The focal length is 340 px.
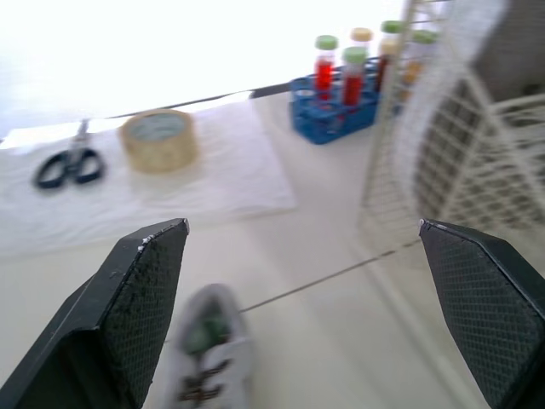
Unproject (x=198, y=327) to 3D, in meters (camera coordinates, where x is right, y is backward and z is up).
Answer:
(-0.051, -0.224, -0.082)

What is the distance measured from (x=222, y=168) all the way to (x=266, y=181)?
0.07 m

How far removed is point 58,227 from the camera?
362 millimetres

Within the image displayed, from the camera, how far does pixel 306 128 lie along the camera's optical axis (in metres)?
0.47

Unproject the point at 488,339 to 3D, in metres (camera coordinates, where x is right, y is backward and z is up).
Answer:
(0.045, -0.069, -0.028)

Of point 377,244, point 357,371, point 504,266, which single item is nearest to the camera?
point 504,266

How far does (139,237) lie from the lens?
0.08 metres

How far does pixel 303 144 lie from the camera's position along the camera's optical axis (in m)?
0.48

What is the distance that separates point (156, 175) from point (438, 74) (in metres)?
0.35

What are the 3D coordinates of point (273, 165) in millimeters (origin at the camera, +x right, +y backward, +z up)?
(-1, -446, 52)

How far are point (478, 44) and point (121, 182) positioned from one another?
0.39m

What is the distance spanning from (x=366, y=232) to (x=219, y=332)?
199 mm

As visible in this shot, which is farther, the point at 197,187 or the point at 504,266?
the point at 197,187

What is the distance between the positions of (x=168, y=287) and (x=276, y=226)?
28.3 cm

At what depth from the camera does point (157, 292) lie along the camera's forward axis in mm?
76

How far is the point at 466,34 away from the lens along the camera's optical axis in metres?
0.17

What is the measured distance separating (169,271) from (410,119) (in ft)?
0.63

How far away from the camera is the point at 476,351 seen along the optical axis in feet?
0.24

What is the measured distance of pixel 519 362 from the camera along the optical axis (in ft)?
0.20

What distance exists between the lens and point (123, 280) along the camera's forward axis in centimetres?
6.3

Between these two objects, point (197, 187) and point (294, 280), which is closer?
point (294, 280)

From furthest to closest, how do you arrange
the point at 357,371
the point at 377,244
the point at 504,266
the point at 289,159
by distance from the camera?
1. the point at 289,159
2. the point at 377,244
3. the point at 357,371
4. the point at 504,266
